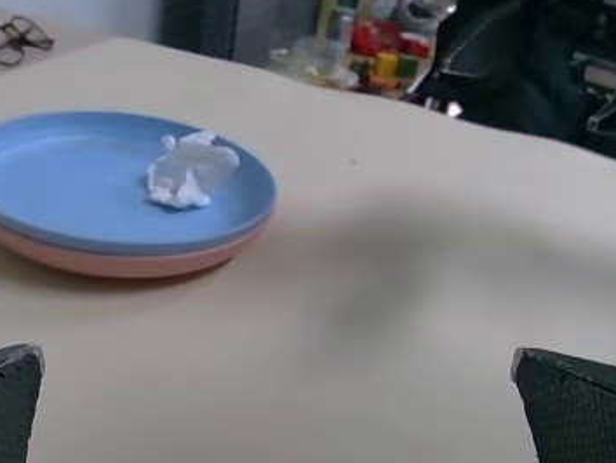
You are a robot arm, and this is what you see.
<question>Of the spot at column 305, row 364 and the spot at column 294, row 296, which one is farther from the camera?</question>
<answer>The spot at column 294, row 296</answer>
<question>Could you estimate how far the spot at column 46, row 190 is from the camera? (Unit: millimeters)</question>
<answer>414 millimetres</answer>
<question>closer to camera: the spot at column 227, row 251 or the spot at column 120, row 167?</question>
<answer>The spot at column 227, row 251</answer>
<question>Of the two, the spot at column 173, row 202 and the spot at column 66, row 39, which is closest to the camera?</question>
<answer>The spot at column 173, row 202</answer>
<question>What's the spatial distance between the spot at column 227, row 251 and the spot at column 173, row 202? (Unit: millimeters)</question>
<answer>70 millimetres</answer>
